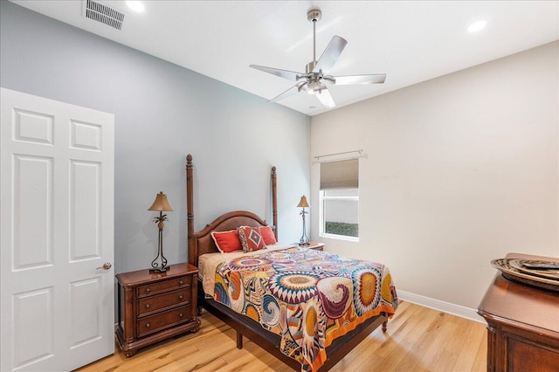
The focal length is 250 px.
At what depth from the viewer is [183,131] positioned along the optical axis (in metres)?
3.34

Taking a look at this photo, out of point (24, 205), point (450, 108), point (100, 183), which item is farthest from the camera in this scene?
point (450, 108)

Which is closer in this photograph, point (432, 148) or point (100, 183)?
point (100, 183)

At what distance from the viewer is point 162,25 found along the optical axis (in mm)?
2529

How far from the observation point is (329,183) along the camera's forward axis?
484cm

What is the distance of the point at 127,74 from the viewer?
2.88 m

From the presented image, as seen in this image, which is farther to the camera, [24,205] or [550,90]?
[550,90]

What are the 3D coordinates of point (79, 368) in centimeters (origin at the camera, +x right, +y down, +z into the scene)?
(-173, 158, 219)

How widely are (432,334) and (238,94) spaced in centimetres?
401

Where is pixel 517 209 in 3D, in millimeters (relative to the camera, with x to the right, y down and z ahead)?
(2709, 263, 2885)

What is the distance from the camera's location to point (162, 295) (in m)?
2.56

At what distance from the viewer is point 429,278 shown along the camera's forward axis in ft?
11.5

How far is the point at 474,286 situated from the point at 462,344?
851mm

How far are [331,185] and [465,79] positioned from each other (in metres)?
2.49

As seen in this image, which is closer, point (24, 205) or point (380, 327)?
point (24, 205)

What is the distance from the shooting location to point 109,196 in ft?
7.91

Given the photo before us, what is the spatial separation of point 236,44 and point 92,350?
3310 mm

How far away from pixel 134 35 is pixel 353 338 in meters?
3.73

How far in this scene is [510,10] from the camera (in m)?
2.27

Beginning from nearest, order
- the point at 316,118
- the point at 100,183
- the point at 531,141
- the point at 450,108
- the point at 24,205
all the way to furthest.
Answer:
1. the point at 24,205
2. the point at 100,183
3. the point at 531,141
4. the point at 450,108
5. the point at 316,118

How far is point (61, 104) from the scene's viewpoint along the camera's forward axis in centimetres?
214

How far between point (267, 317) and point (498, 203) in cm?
297

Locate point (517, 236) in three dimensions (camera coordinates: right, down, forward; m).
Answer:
(2.70, 0.57, 2.88)
